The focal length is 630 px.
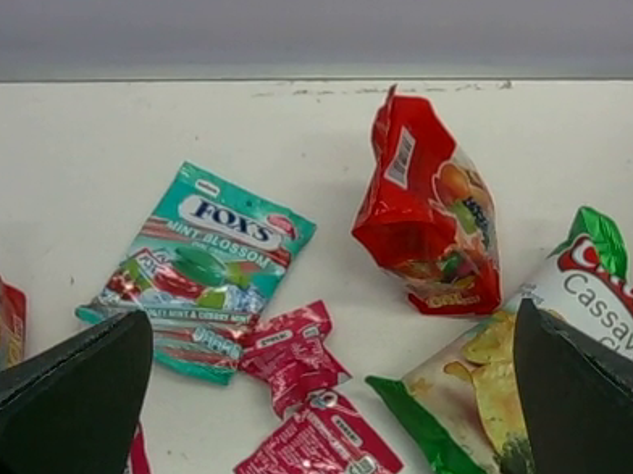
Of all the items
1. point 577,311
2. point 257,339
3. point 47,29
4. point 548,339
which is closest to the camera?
point 548,339

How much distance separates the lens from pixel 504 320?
47.0 centimetres

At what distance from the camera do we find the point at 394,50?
706 mm

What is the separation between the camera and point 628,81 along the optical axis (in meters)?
0.725

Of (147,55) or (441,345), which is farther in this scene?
(147,55)

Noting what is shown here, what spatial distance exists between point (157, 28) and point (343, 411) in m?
0.423

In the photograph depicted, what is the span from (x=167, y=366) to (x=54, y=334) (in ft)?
0.318

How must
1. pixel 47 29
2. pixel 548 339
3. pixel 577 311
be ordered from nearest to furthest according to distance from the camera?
1. pixel 548 339
2. pixel 577 311
3. pixel 47 29

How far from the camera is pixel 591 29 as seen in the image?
27.67 inches

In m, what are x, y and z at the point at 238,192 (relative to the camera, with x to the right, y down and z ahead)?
(-0.073, -0.042, 0.600)

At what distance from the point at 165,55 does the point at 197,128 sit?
102 millimetres

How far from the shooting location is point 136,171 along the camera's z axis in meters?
0.610

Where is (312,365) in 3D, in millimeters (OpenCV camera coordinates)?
(-3, 101, 493)

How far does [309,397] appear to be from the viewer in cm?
49.7

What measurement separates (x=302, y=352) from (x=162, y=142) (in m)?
0.264

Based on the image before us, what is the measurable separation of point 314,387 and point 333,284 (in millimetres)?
107

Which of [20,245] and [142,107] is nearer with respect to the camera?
[20,245]

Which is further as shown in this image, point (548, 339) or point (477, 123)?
point (477, 123)

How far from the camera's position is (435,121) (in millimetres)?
516

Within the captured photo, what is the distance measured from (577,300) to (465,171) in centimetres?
14.9

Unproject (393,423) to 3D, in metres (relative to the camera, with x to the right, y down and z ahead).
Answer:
(0.063, 0.153, 0.511)

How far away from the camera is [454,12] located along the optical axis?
2.180 feet

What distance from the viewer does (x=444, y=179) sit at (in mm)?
521
